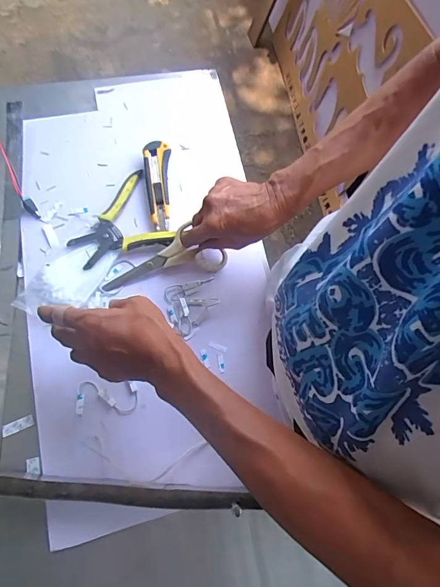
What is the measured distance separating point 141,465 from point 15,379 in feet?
0.649

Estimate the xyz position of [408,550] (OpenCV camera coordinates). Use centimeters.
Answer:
(11.7, 15.9, 23.4)

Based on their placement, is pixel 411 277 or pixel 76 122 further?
pixel 76 122

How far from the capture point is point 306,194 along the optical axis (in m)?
0.425

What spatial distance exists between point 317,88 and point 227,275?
131.7cm

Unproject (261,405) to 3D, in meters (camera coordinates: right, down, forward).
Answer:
(0.052, 0.140, 0.475)

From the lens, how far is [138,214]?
56.8 cm

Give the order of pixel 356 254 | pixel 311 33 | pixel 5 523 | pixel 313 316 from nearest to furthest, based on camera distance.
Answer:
1. pixel 356 254
2. pixel 313 316
3. pixel 5 523
4. pixel 311 33

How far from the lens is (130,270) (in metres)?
0.531

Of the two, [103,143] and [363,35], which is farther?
[363,35]

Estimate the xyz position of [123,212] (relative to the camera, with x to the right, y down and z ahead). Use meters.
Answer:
(-0.144, -0.121, 0.562)

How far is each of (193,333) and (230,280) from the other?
9.1cm

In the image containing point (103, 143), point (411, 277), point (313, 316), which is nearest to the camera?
point (411, 277)

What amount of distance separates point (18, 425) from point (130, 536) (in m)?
0.188

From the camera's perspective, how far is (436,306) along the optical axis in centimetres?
20.4

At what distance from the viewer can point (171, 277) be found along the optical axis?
53.0cm

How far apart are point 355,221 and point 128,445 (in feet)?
1.189

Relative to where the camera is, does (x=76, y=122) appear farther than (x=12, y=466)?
Yes

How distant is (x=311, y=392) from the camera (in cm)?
32.1

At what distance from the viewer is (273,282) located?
0.487 m

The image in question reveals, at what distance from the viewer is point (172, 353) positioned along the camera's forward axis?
1.100ft

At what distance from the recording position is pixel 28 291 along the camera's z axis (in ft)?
1.680

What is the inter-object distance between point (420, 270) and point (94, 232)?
17.69 inches
